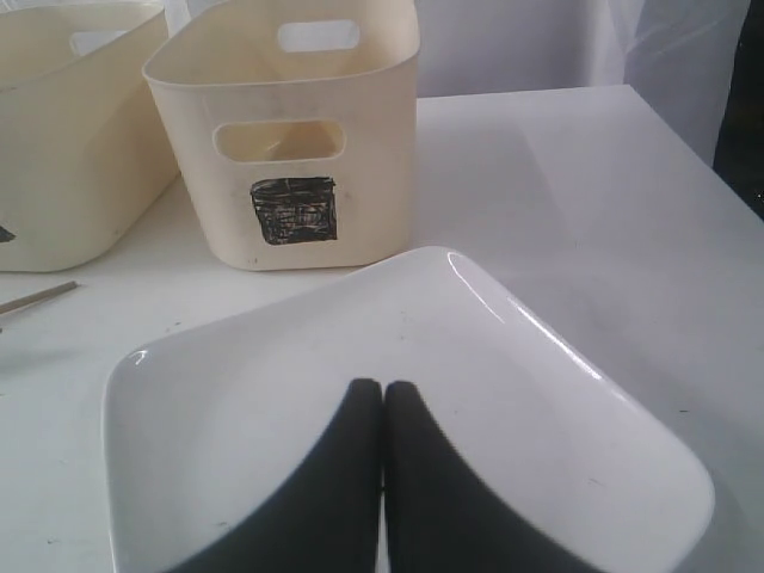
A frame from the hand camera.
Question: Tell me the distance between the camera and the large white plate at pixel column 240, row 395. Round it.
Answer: 0.33 m

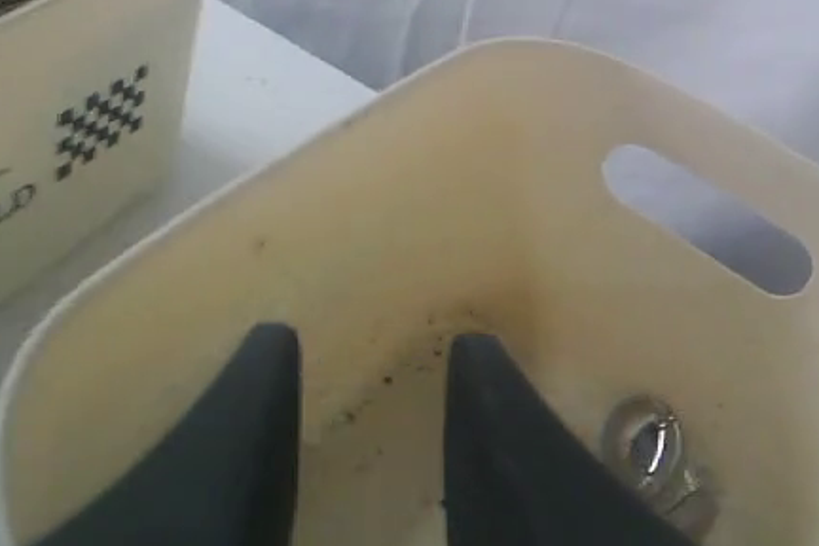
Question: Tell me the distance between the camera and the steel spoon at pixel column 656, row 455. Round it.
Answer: 0.36 m

